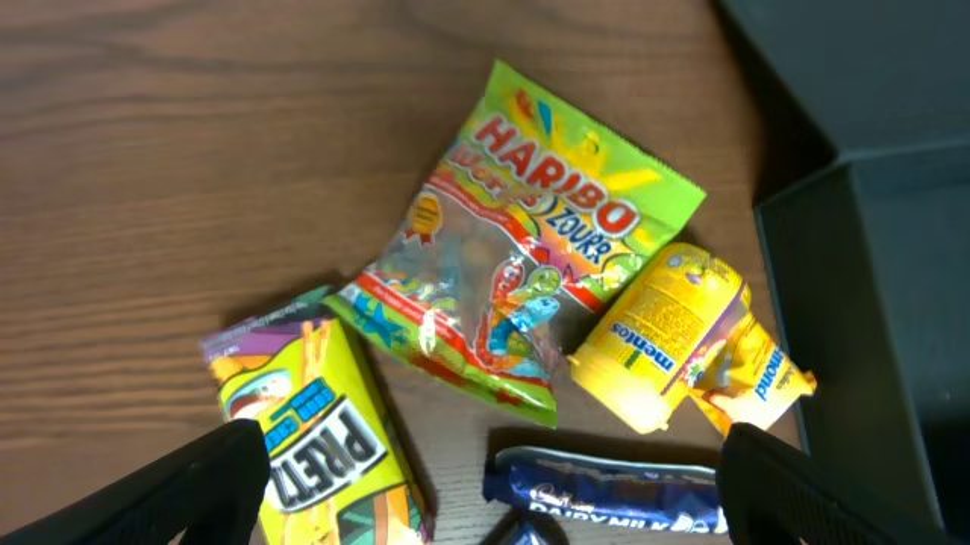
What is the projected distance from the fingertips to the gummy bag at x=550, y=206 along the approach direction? Around 7.4 inches
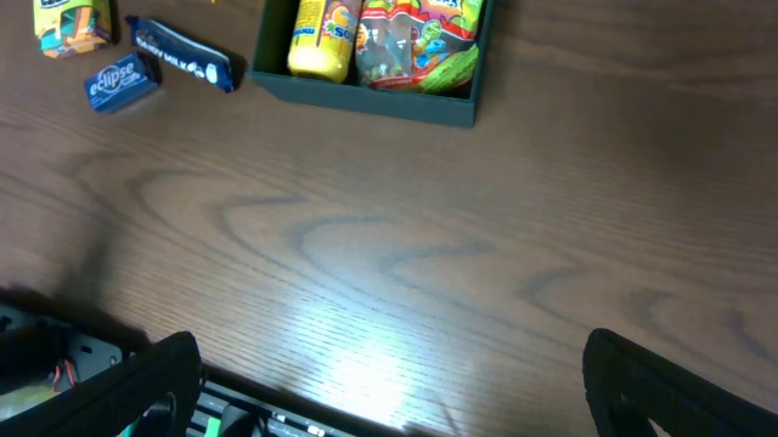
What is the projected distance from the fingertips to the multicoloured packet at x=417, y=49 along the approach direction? Around 12.5 inches
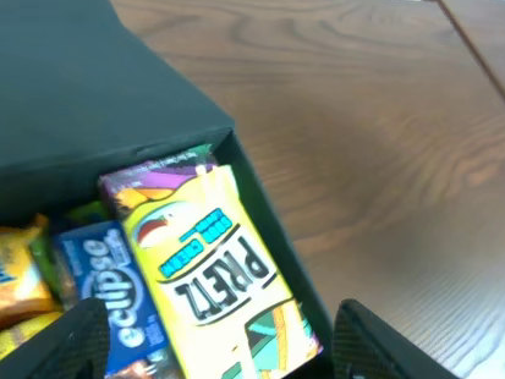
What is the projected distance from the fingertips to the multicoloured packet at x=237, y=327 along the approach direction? Around 3.6 inches
